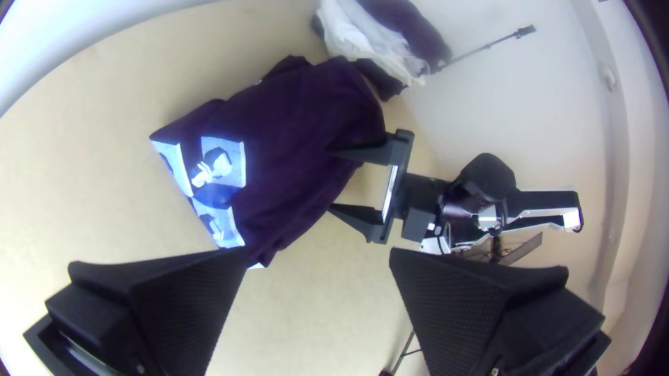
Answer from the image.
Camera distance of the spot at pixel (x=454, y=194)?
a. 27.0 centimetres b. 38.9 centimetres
a
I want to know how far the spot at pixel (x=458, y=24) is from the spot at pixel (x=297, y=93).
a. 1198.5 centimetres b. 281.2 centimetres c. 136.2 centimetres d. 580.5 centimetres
c
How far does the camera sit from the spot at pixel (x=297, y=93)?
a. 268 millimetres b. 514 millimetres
a
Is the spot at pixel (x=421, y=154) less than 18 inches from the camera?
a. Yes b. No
b
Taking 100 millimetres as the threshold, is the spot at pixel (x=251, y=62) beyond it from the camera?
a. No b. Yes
b
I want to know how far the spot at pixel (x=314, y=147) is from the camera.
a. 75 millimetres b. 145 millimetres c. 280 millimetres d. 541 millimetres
c
